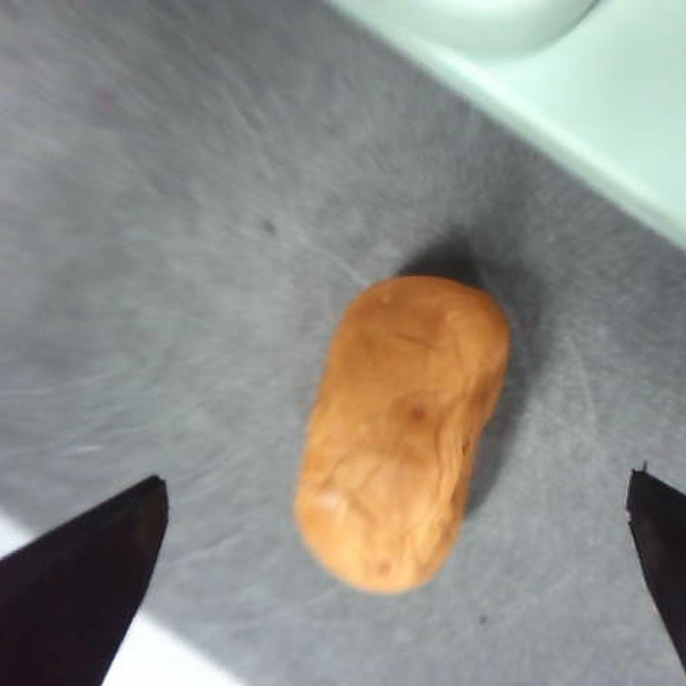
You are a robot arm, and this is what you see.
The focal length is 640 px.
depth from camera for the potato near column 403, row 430 I'd say 16.3 cm.
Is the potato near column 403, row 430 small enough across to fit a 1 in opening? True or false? False
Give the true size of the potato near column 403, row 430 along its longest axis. 8.6 cm.
